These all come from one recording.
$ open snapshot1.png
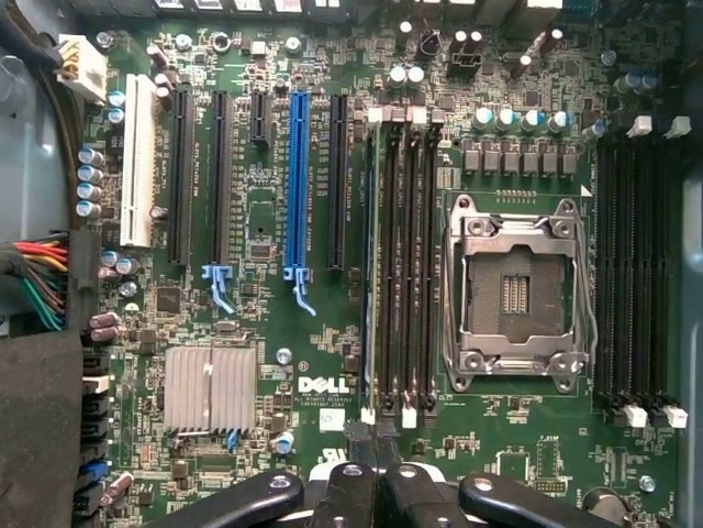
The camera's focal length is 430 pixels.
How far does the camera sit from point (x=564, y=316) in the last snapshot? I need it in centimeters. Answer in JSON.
{"result_cm": 23.0}
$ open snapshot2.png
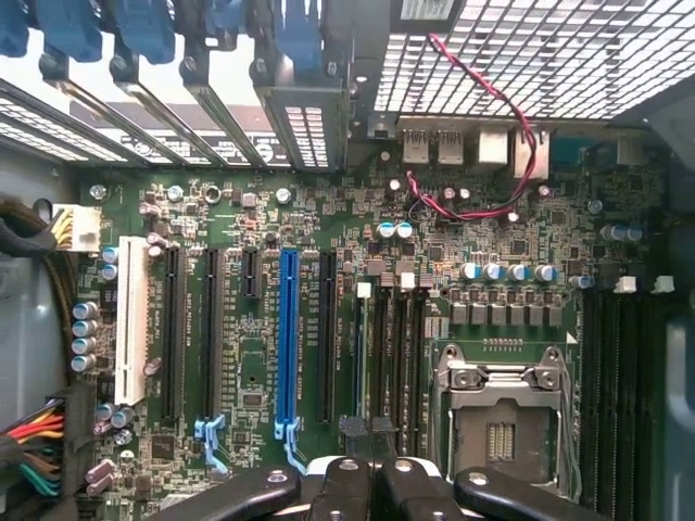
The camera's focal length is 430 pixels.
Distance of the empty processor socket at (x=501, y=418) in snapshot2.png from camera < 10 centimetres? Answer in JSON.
{"result": false}
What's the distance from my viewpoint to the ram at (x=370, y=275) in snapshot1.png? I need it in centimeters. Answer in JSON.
{"result_cm": 22.4}
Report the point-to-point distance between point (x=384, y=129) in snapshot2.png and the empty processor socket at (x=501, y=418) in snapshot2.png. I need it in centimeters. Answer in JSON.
{"result_cm": 16.5}
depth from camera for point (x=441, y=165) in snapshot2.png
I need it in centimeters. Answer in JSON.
{"result_cm": 22.3}
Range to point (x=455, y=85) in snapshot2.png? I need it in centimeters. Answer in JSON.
{"result_cm": 16.7}
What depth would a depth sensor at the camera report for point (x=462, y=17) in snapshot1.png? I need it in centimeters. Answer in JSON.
{"result_cm": 22.9}
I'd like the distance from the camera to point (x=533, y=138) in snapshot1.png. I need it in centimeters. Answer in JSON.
{"result_cm": 23.3}
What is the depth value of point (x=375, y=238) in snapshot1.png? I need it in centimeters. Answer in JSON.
{"result_cm": 22.4}
